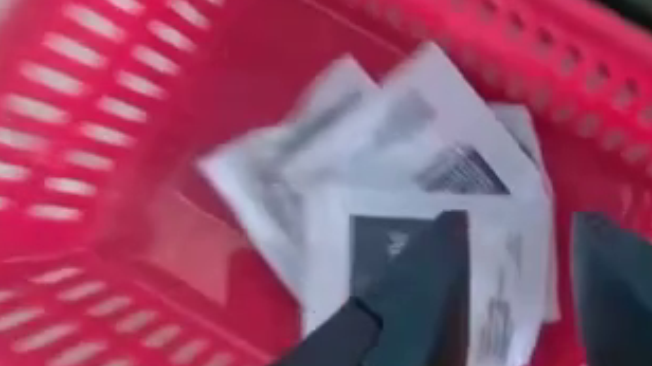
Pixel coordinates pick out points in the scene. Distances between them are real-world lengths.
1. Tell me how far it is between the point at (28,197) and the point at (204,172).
Roughly 0.04 m
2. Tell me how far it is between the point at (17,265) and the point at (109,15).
Roughly 0.06 m
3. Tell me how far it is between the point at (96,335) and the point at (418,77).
Roughly 0.09 m
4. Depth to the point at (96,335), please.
Roughly 0.16 m
